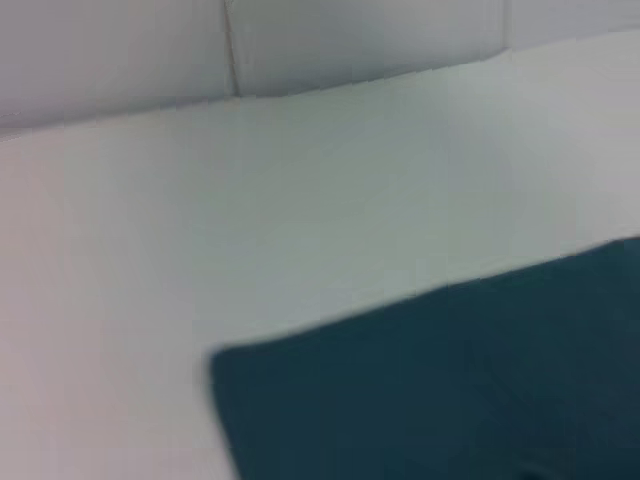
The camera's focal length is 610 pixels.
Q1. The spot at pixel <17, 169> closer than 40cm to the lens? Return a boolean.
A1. False

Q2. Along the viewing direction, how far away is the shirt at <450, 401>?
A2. 35.6cm.

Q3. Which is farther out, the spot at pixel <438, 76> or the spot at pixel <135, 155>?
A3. The spot at pixel <438, 76>.

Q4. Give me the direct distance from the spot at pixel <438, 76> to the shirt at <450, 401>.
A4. 59.5cm.

